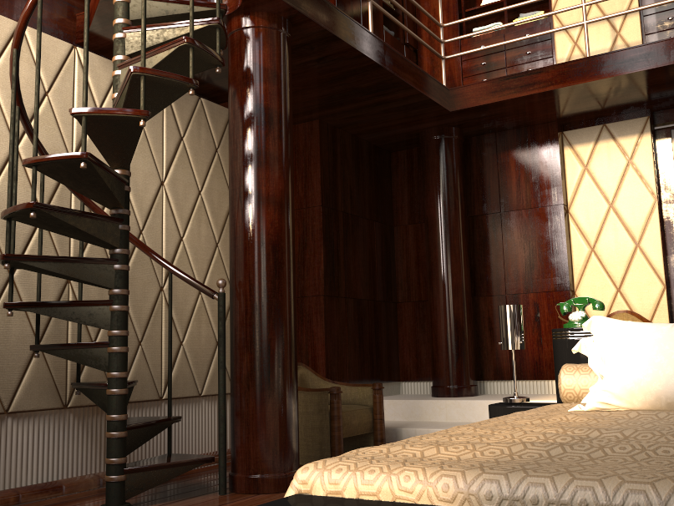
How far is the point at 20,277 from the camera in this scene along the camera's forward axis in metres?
3.29

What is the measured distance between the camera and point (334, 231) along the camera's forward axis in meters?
5.12

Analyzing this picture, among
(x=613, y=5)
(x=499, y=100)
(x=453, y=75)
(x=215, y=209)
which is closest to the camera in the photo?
(x=215, y=209)

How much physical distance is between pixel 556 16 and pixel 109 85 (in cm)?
337

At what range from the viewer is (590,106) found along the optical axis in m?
5.00

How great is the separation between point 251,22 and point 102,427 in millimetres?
2077

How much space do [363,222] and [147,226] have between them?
6.37ft

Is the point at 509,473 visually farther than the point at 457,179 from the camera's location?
No

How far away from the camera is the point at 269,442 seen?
3.24 m

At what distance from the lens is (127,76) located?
2.82m

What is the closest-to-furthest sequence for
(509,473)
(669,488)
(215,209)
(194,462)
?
(669,488) → (509,473) → (194,462) → (215,209)

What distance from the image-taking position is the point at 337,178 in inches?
206

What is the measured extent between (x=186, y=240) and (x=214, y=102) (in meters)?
1.01

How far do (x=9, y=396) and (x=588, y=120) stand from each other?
4144mm

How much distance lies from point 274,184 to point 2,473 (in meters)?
1.70

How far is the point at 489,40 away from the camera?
5.80 meters

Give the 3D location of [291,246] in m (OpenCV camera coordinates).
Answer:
(-0.21, -0.03, 3.44)

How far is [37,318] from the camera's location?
3.20 metres

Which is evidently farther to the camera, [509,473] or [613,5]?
[613,5]

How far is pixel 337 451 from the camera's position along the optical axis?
12.5 feet

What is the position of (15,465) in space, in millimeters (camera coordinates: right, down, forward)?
(-1381, 913, 3205)

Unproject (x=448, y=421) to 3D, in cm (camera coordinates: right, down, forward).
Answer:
(72, 109, 480)

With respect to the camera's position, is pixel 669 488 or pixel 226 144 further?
pixel 226 144
